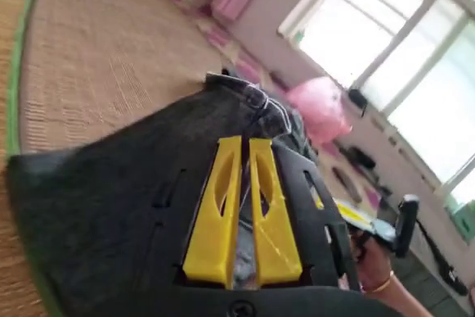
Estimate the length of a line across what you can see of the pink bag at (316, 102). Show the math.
Actual size ≈ 36.1 cm
Edge pixels: (306, 81), (335, 138)
Size in the image = sqrt((335 - 306)^2 + (138 - 81)^2) = 64 px
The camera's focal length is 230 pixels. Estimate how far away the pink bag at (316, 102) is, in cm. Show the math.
Distance = focal length * actual size / size in the image = 230 * 36.1 / 64 = 129.7 cm
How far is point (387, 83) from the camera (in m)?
1.630
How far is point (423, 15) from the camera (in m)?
1.400
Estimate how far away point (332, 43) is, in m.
1.839
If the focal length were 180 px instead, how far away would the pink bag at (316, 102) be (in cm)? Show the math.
Distance = focal length * actual size / size in the image = 180 * 36.1 / 64 = 101.5 cm
